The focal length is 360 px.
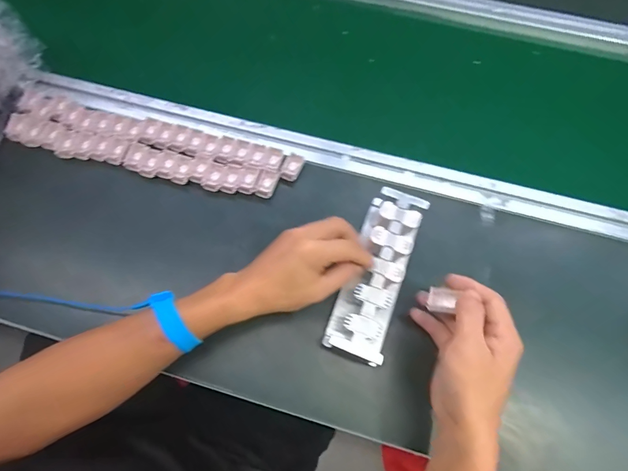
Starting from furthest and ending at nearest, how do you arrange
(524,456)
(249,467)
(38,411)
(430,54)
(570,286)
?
(430,54), (570,286), (249,467), (524,456), (38,411)

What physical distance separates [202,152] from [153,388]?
312 mm

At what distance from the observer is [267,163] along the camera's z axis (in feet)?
1.527

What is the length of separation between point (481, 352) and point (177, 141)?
1.371ft

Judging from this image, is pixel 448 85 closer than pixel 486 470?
No

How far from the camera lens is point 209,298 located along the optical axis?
34.4cm

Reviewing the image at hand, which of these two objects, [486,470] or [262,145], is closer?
[486,470]

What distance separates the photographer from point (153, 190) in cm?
45.5

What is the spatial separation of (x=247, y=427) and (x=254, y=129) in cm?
39.3

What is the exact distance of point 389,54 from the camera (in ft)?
2.040

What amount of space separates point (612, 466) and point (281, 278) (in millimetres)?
413

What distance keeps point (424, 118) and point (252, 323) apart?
502 millimetres

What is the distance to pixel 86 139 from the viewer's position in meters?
0.461

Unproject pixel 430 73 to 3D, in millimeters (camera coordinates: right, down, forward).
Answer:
(195, -277, 641)

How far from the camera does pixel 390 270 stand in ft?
1.282

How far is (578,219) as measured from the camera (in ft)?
1.601

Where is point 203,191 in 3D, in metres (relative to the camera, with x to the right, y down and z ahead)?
(-0.143, -0.057, 0.454)

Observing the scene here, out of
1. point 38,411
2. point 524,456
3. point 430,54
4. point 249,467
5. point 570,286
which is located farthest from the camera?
point 430,54

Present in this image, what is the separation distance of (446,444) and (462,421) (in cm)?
2.9

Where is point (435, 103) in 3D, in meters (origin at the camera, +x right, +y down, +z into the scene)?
(0.214, -0.236, 0.674)

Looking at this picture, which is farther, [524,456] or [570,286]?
[570,286]

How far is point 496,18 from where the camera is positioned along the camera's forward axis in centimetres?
63.9

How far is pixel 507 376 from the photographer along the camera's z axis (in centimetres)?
32.6
